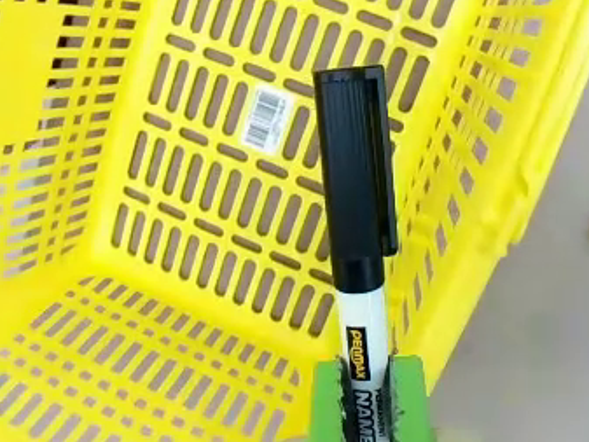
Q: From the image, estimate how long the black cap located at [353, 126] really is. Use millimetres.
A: 48 millimetres.
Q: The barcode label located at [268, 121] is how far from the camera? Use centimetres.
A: 38.2 centimetres.
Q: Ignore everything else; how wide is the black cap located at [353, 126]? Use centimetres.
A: 1.4 centimetres.
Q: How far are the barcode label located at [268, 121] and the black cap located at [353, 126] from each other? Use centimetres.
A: 25.9 centimetres.
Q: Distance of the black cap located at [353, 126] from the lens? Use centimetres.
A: 12.9 centimetres.
